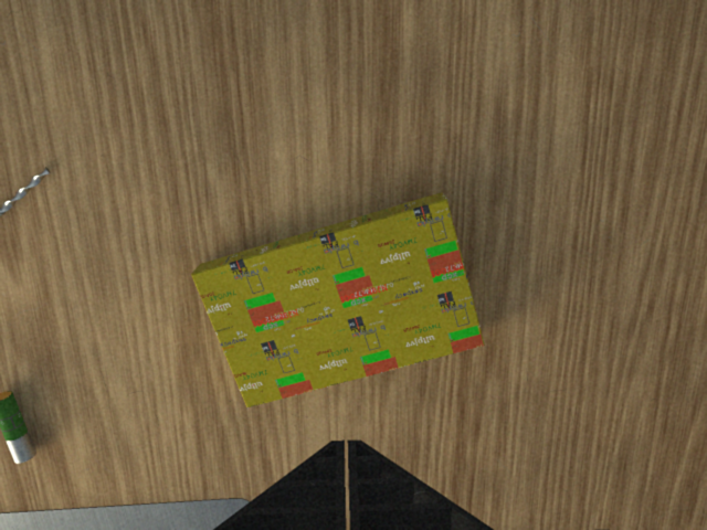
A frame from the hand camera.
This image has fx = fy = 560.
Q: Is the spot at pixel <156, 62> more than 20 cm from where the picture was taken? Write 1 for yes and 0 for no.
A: 1
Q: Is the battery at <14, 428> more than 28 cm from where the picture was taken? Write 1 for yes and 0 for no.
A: 1
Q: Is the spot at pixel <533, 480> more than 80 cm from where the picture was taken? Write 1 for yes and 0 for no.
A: 0
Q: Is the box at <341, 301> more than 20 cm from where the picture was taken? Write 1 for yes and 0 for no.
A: 1
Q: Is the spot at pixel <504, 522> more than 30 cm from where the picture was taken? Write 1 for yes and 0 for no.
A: 1
